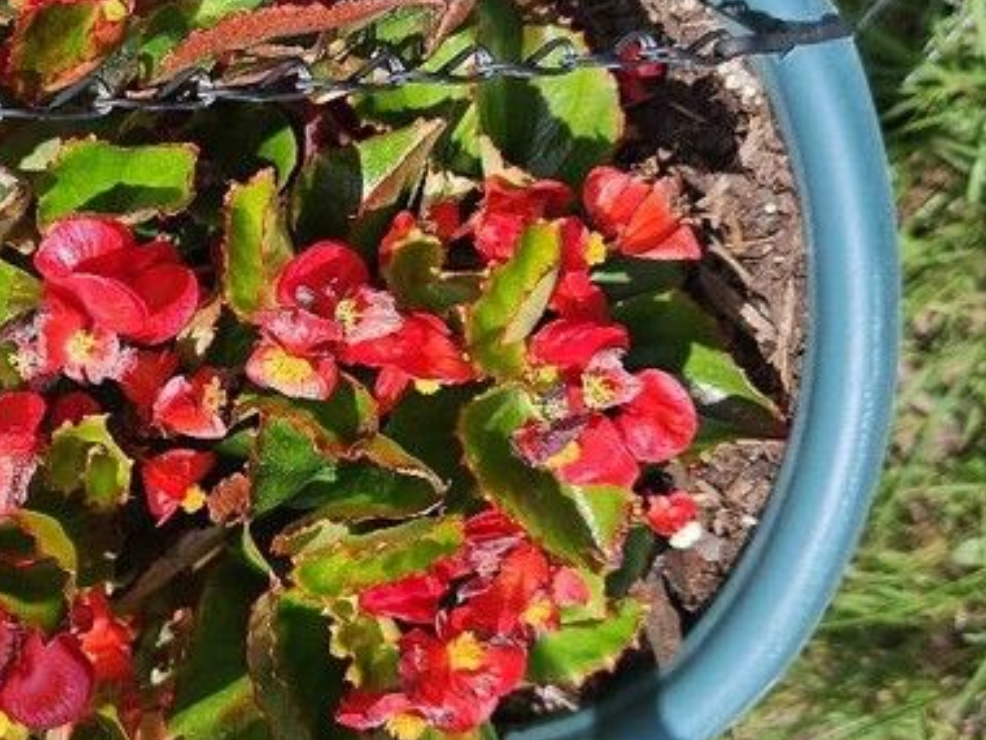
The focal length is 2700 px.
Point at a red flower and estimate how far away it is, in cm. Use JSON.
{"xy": [343, 328], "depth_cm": 65.2}
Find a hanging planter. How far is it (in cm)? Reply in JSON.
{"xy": [276, 318], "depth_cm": 65.1}
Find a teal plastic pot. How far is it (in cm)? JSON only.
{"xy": [831, 338], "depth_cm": 71.2}
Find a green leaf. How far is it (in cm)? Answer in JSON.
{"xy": [229, 697], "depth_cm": 68.3}
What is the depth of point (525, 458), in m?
0.67
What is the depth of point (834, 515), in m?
0.71
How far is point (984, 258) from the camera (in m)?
0.88
